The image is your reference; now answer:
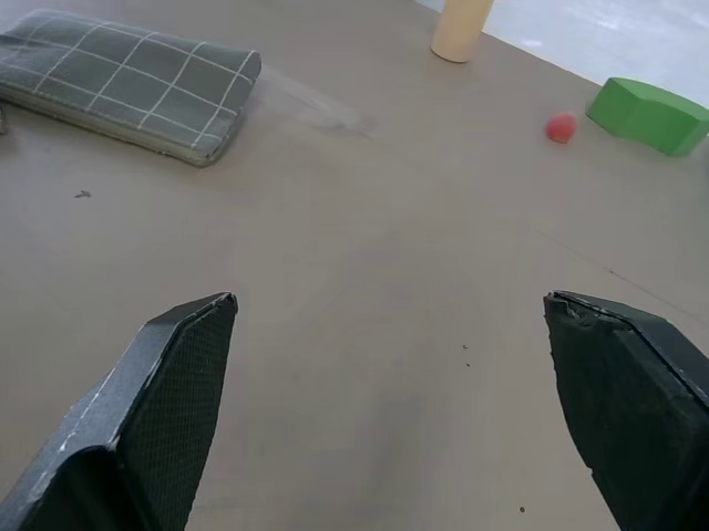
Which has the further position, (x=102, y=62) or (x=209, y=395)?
(x=102, y=62)

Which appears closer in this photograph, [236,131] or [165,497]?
[165,497]

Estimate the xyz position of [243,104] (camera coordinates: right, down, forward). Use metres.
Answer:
(-0.086, -0.131, 0.355)

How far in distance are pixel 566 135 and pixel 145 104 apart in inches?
16.52

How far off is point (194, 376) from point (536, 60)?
2.445ft

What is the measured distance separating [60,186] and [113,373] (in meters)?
0.272

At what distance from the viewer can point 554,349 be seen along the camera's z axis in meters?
0.094

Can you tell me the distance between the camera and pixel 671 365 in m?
0.063

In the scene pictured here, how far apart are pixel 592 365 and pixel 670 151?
597 millimetres

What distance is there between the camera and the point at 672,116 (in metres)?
0.508

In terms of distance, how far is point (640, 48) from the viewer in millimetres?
726

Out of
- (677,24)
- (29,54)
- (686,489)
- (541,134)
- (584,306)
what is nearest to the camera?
(686,489)

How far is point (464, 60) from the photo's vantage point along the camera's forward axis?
22.68 inches

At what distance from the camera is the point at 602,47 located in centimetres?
75.1

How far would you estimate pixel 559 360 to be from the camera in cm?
9.1

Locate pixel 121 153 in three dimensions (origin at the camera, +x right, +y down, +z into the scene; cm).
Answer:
(-16.5, -8.1, 31.5)

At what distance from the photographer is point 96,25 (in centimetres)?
34.7

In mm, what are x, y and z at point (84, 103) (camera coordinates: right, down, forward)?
(-186, -115, 306)

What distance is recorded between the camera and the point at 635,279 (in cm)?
35.0

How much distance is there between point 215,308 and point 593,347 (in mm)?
72

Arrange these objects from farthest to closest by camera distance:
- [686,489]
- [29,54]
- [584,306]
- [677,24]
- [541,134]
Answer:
[677,24] → [541,134] → [29,54] → [584,306] → [686,489]

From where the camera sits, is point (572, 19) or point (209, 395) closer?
point (209, 395)

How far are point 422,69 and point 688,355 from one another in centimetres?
54.5
